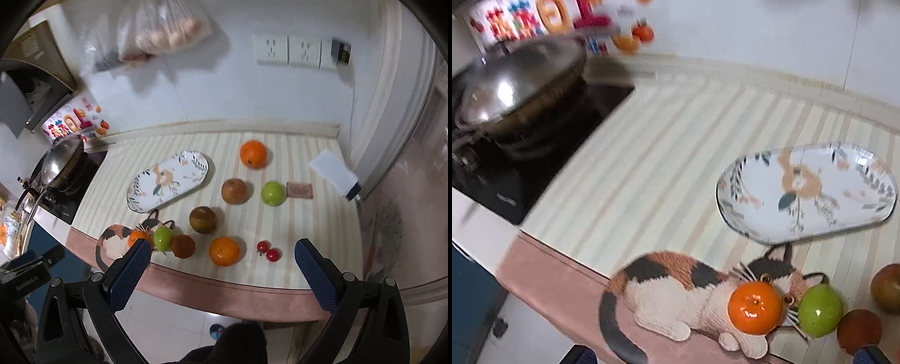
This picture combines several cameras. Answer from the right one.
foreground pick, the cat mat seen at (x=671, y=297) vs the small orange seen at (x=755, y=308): small orange
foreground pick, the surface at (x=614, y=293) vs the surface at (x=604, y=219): surface at (x=614, y=293)
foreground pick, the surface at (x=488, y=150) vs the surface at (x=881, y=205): surface at (x=881, y=205)
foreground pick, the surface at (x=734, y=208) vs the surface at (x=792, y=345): surface at (x=792, y=345)
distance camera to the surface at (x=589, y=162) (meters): 0.580
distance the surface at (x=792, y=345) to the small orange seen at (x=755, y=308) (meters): 0.073
